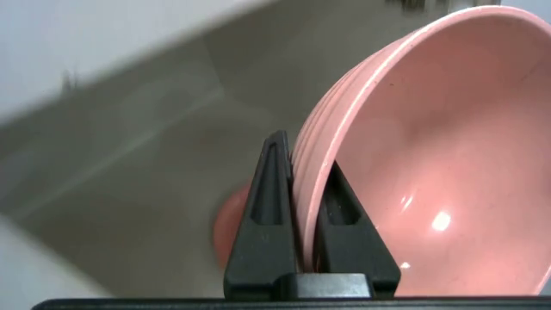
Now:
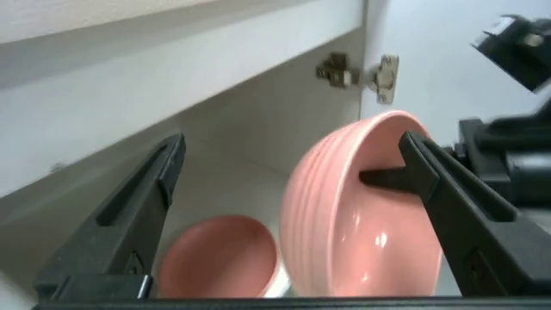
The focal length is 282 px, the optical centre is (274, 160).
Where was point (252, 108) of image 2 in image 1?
[306, 55]
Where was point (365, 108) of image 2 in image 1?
hidden
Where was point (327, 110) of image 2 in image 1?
hidden
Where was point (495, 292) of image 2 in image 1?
on the gripper
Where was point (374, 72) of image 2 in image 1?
out of view
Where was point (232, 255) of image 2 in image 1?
hidden
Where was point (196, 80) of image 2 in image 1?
out of view
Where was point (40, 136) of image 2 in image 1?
[37, 29]
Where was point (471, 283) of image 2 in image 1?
on the gripper
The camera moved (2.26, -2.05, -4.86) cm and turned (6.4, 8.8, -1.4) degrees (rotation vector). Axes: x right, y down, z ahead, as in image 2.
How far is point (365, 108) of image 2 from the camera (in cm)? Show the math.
Same point in image 1: hidden, so can't triangulate
Estimated depth ≈ 36.0 cm
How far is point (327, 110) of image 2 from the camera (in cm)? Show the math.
Same point in image 1: hidden, so can't triangulate
Estimated depth ≈ 39.6 cm
